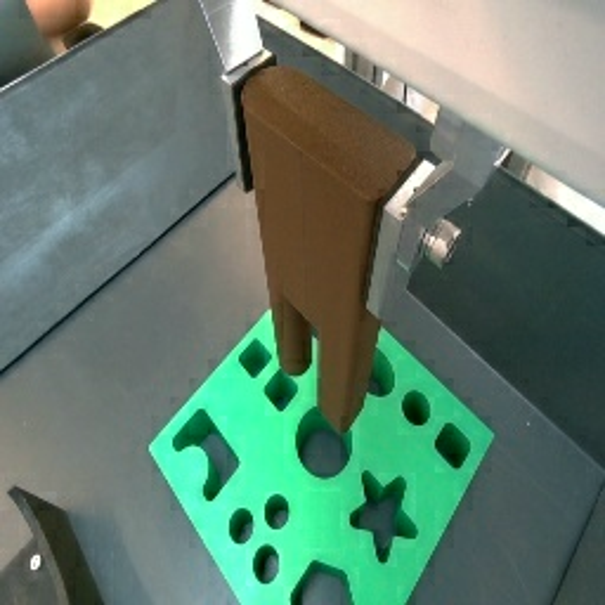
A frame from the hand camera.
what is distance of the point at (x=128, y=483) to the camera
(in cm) 38.5 cm
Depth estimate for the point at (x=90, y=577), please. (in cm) 34.4 cm
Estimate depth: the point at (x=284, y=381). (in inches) 15.2 in
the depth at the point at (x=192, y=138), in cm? 54.8 cm
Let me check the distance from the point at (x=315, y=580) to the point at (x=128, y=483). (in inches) 8.1 in
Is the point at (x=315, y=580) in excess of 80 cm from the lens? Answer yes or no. no
